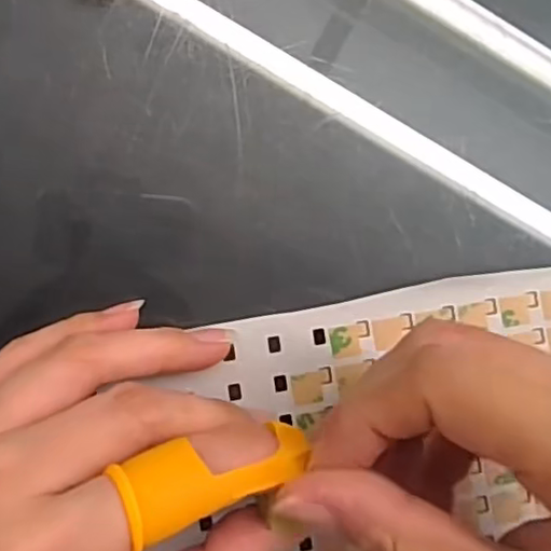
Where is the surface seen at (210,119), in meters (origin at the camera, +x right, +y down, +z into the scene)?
(-0.090, -0.215, 0.867)

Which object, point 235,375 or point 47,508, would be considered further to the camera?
point 235,375

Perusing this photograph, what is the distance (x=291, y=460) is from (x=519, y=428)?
54 mm

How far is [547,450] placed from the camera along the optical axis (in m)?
0.15

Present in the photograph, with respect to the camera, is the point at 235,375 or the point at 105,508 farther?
the point at 235,375

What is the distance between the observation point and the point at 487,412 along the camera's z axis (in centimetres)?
15.1

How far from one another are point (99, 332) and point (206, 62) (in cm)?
72.8

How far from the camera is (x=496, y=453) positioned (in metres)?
0.15

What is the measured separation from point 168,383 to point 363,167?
0.77 m

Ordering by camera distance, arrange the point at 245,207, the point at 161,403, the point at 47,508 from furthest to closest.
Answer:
1. the point at 245,207
2. the point at 161,403
3. the point at 47,508

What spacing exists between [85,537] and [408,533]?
71 millimetres

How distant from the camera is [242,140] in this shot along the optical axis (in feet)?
2.94

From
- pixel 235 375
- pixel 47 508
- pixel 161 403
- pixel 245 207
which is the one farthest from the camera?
pixel 245 207

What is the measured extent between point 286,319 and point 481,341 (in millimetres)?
60

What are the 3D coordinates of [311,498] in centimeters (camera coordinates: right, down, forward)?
(0.6, 4.9, 16.2)

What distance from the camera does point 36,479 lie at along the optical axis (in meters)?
0.15

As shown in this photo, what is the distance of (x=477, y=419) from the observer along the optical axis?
15.1 centimetres

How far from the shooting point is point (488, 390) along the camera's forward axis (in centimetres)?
15.2

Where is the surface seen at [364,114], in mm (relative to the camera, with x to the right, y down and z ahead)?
(118, -227, 917)

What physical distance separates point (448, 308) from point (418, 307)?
10 mm

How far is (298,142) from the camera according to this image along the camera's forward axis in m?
0.91

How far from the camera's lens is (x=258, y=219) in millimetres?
936
